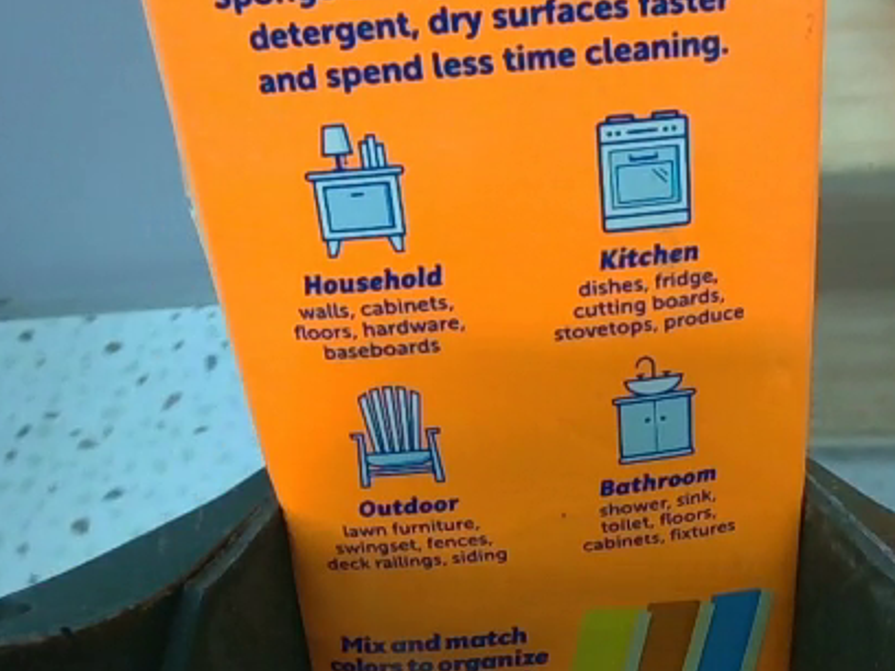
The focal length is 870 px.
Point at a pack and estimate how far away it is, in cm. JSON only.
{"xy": [523, 251], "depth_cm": 8.6}
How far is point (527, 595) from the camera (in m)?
0.103
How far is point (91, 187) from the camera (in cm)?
81.4
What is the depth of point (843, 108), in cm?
32.6
